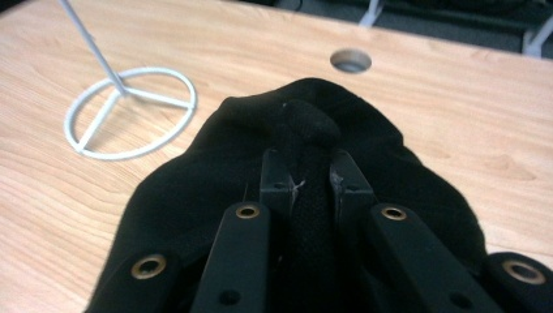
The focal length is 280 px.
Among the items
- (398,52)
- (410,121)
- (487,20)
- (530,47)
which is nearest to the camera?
(410,121)

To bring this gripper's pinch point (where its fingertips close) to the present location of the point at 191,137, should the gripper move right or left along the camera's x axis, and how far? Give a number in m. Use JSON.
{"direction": "left", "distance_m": 0.094}

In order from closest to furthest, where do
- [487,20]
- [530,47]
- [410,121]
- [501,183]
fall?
[501,183]
[410,121]
[530,47]
[487,20]

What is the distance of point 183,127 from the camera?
0.29 metres

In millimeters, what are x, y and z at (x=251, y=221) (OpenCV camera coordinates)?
(-6, 16, 69)

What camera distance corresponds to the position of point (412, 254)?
56 millimetres

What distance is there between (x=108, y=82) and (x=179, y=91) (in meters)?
0.09

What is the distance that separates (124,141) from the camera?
0.28 meters

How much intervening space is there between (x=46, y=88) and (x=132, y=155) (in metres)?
0.18

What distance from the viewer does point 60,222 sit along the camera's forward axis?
23.0 cm

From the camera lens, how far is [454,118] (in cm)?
28.5

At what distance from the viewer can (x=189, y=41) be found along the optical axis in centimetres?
39.6

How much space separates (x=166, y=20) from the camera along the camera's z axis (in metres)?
0.43

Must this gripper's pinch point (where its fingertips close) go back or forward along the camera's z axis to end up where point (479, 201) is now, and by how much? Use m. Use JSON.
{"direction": "forward", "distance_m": 0.117}

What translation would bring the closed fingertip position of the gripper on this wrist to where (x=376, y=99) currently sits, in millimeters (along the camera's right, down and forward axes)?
(100, -68, 194)

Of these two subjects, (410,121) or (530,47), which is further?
(530,47)

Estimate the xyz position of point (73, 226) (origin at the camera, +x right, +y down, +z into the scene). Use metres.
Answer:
(-0.164, 0.057, 0.228)

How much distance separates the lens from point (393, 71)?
1.102ft

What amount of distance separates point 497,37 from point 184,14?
5.483 feet

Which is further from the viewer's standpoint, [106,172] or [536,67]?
[536,67]

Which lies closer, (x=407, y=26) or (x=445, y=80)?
(x=445, y=80)

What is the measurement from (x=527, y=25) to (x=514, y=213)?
183.6 centimetres

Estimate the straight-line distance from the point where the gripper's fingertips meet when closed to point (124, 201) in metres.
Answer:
0.19

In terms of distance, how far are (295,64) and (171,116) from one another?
161 millimetres

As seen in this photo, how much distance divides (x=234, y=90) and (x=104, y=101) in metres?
0.15

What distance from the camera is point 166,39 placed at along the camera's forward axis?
40.0cm

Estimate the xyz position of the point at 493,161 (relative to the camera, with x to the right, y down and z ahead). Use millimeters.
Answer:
(195, 4, 252)
